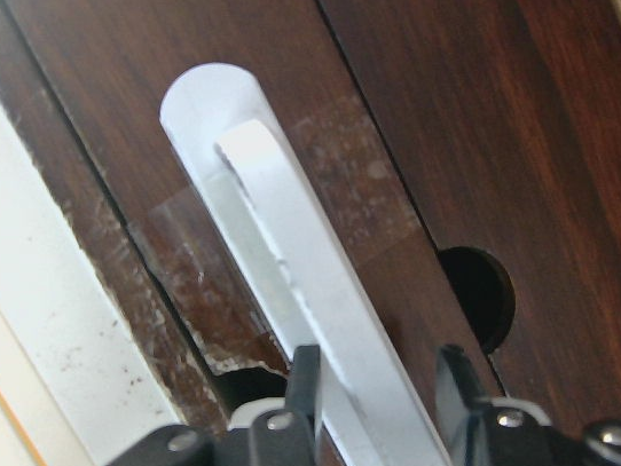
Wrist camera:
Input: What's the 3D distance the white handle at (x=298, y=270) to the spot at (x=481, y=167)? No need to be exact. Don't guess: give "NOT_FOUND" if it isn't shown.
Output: 0.08 m
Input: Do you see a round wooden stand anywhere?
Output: No
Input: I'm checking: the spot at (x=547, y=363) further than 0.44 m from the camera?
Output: No
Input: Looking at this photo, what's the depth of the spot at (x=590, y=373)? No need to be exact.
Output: 0.18 m
